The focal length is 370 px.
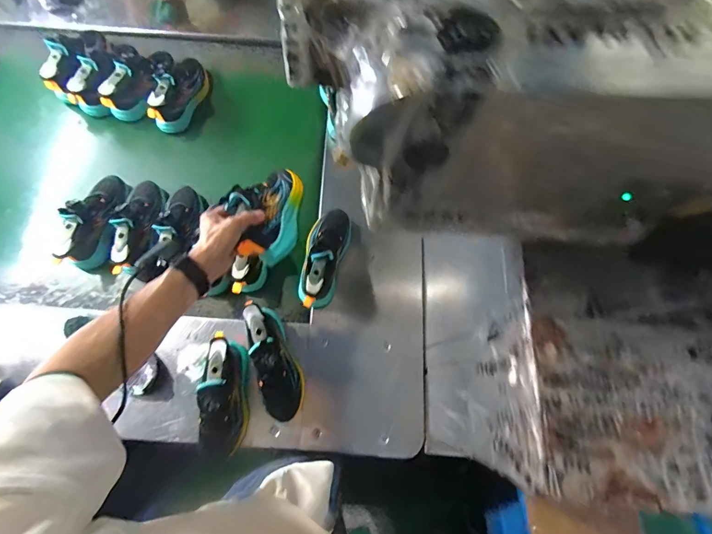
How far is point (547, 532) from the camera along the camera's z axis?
0.903 meters

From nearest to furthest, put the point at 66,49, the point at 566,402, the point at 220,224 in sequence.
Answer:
the point at 566,402, the point at 220,224, the point at 66,49

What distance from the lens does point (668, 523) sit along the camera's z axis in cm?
109.0

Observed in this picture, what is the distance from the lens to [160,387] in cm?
70.0

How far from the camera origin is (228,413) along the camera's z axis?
2.178 feet

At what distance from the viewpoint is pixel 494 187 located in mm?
321

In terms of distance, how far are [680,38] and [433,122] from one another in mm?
137

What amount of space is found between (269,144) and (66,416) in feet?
2.635

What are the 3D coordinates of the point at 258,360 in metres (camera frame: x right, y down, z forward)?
(-0.171, 0.161, 0.637)

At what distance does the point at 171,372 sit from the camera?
2.319ft

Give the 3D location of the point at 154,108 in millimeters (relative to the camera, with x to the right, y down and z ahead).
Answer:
(-470, -370, 814)

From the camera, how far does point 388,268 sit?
0.811 meters

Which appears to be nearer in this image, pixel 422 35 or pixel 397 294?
pixel 422 35

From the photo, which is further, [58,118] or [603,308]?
[58,118]

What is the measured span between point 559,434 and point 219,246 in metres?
0.448

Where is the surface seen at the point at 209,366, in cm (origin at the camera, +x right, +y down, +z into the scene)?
(-25.8, 17.3, 63.8)

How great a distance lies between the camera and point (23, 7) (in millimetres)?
1031

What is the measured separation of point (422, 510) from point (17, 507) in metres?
1.412

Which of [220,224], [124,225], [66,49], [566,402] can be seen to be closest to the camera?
[566,402]

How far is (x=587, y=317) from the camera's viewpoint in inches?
15.63

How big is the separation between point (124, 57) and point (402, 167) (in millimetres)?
925

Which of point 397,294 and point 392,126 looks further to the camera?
point 397,294

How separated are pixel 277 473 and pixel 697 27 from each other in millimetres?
580
